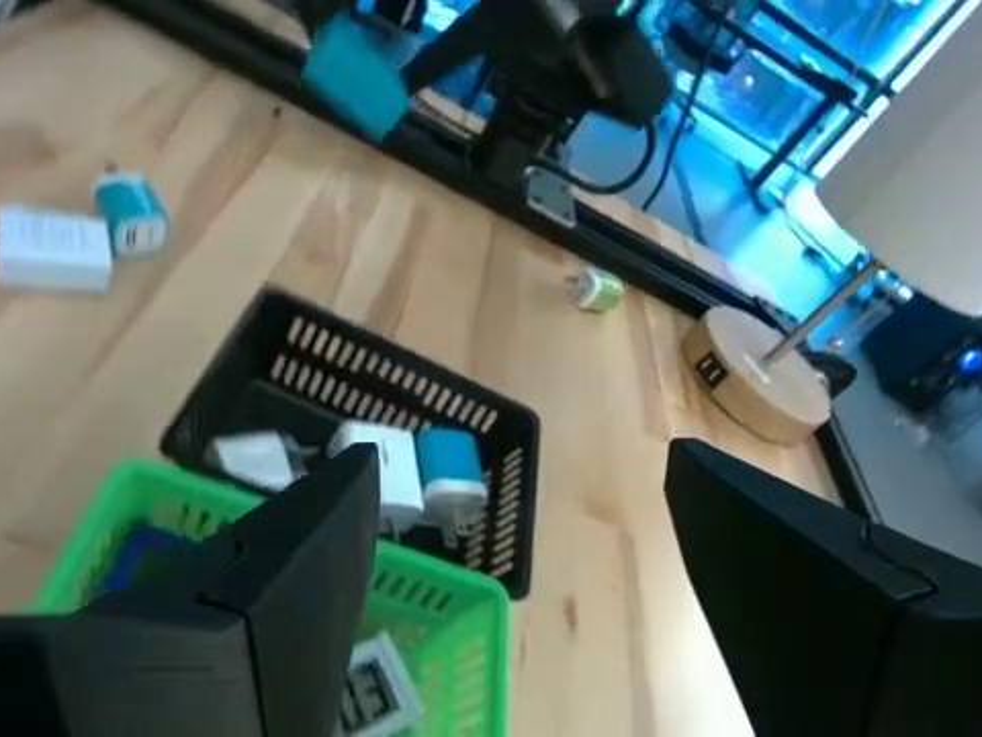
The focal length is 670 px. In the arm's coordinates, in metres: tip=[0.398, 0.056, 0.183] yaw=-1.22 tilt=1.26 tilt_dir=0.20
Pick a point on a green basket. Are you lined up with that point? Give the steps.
Green basket: at (436, 604)
Going straight down, the gripper lands: below the image
Offset right in the image ≈ 0.045 m
Offset up in the image ≈ 0.071 m
Image right, in the arm's axes = (cos(yaw), sin(yaw)) = (cos(-1.22), sin(-1.22)) = (0.344, -0.939)
Image up, in the arm's axes = (-sin(yaw), cos(yaw)) = (0.939, 0.344)
Move = offset right × image right + offset up × image up = 0.045 × (0.344, -0.939) + 0.071 × (0.939, 0.344) = (0.082, -0.018) m
New position = tip + move = (0.398, 0.056) + (0.082, -0.018) = (0.480, 0.038) m
Distance to move = √(0.082² + (-0.018)²) = 0.084 m
Lined up (within 0.02 m)? 0.084 ≥ 0.02, so no
